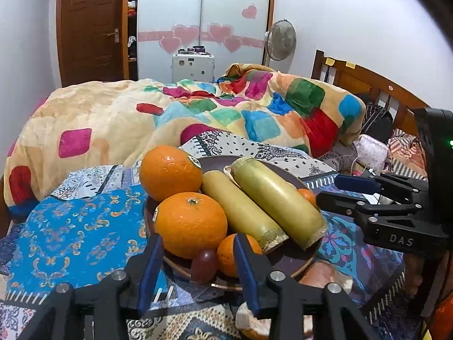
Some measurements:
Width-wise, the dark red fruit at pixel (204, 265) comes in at 2 cm.
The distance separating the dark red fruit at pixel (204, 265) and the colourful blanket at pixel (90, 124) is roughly 48 cm.
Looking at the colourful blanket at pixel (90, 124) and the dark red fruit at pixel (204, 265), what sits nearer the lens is the dark red fruit.
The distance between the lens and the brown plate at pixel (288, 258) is 16 cm.
